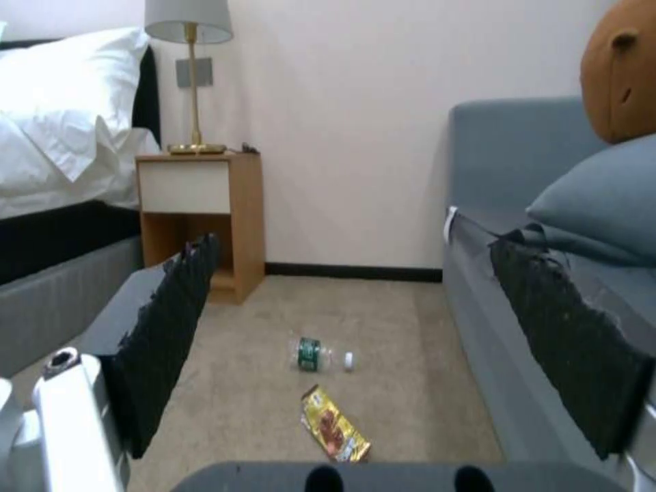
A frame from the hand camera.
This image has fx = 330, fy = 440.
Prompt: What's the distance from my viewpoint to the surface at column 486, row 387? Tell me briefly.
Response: Maybe 72.3 cm.

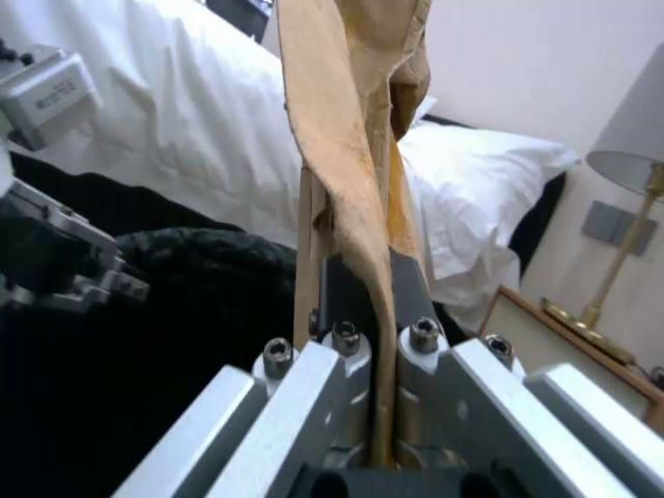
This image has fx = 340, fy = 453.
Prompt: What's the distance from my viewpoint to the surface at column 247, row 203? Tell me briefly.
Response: Maybe 58.6 cm.

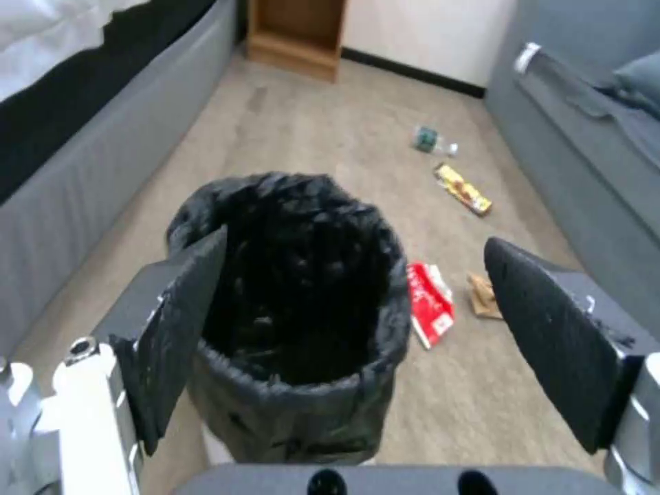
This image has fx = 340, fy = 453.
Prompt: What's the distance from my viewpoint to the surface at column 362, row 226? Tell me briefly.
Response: Maybe 44.0 cm.

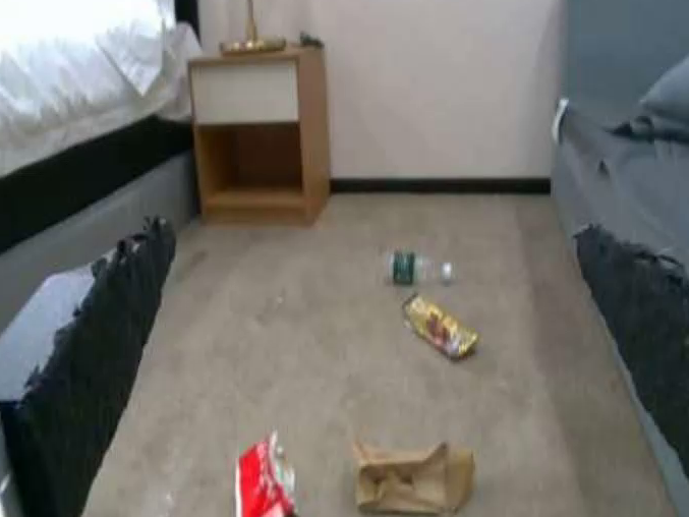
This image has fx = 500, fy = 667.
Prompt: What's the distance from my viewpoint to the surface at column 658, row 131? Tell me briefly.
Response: Maybe 92.8 cm.

